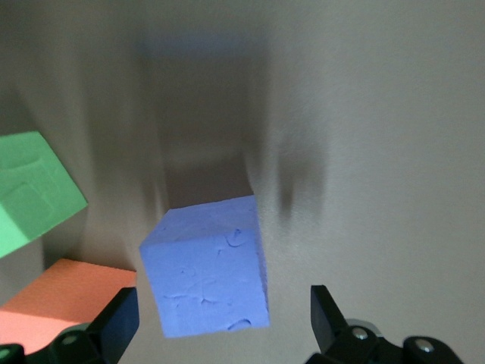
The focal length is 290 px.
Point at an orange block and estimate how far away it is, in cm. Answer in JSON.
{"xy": [73, 291], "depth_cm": 18.9}
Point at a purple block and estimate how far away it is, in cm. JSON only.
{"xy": [202, 255], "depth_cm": 14.9}
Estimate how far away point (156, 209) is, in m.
0.206
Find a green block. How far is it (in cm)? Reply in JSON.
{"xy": [39, 193], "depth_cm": 17.4}
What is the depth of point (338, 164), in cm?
19.5
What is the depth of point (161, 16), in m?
0.175
